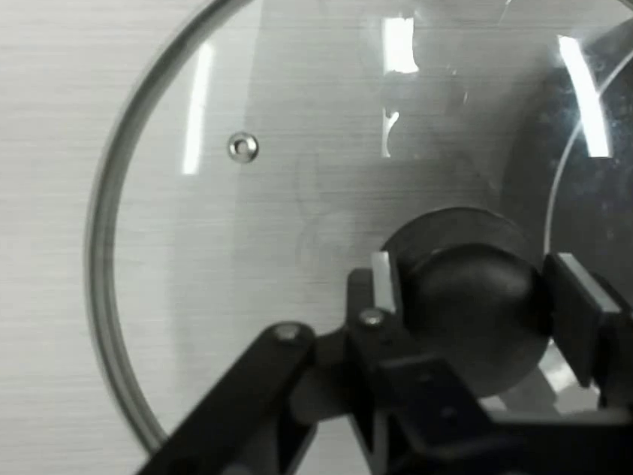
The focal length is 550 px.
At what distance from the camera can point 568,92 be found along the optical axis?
192 millimetres

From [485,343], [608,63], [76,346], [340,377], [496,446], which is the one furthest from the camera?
[76,346]

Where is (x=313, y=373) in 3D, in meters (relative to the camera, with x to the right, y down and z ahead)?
(0.000, 0.028, 0.115)

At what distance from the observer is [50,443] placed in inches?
16.74

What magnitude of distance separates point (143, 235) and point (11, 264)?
100 mm

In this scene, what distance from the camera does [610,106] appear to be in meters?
0.190

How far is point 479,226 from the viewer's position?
0.160 meters

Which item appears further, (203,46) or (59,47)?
(59,47)

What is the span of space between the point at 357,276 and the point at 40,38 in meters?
0.306

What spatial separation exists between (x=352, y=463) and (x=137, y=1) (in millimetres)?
349

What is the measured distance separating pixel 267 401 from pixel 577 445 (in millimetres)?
53

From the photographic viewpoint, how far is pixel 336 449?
1.343 ft

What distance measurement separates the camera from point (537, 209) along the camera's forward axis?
0.200 meters

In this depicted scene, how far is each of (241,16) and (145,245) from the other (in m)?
0.207

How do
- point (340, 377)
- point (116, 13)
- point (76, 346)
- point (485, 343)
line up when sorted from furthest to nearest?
point (76, 346) > point (116, 13) > point (485, 343) > point (340, 377)

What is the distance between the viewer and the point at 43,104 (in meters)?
0.368

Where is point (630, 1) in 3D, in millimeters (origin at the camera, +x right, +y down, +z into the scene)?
(109, -82, 180)

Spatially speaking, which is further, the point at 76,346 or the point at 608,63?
the point at 76,346

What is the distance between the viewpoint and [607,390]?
12.1 centimetres

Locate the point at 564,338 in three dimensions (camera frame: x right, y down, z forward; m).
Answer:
(0.070, 0.029, 0.150)

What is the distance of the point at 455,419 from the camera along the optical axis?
3.43 inches

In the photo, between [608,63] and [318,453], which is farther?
[318,453]
